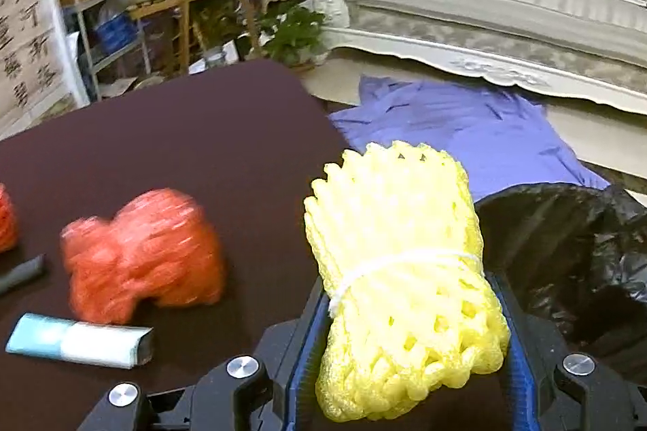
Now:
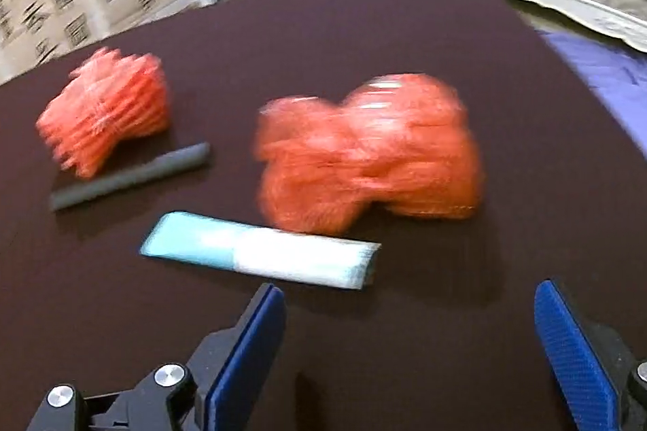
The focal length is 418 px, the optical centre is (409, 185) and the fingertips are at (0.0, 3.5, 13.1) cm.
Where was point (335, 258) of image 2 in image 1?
[121, 344]
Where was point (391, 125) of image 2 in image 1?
[141, 237]
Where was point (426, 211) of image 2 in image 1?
[183, 300]
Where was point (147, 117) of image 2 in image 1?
out of view
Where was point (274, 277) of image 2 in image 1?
[87, 361]
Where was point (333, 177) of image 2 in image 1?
[113, 281]
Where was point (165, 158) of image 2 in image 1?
[16, 270]
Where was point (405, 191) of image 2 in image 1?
[159, 287]
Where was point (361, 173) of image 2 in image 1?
[129, 276]
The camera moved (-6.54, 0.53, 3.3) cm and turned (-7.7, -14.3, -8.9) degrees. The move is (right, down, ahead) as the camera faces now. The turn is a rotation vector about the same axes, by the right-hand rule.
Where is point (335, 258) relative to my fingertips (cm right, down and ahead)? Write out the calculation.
Same point in image 1: (121, 344)
Lens distortion: too large to triangulate
Depth by eye ≈ 13.3 cm
Right of the camera = (x - centre x) × depth / focal length = (335 - 409) × 13.3 / 418 = -2.4 cm
Down from the camera = (y - centre y) × depth / focal length = (258 - 185) × 13.3 / 418 = 2.3 cm
Offset = (right, down, depth) - fingertips = (-2.4, 2.3, 13.3) - (0.0, 3.5, 13.1) = (-2.4, -1.2, 0.2) cm
Would closing now pinch that exact spot? maybe
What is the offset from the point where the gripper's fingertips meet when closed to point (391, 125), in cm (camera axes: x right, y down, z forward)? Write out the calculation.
Same point in image 1: (141, 237)
Lens distortion: too large to triangulate
Depth by eye ≈ 13.5 cm
Right of the camera = (x - centre x) × depth / focal length = (391 - 409) × 13.5 / 418 = -0.6 cm
Down from the camera = (y - centre y) × depth / focal length = (125 - 185) × 13.5 / 418 = -1.9 cm
Offset = (right, down, depth) - fingertips = (-0.6, -1.9, 13.5) - (0.0, 3.5, 13.1) = (-0.6, -5.4, 0.4) cm
Would closing now pinch that exact spot? no
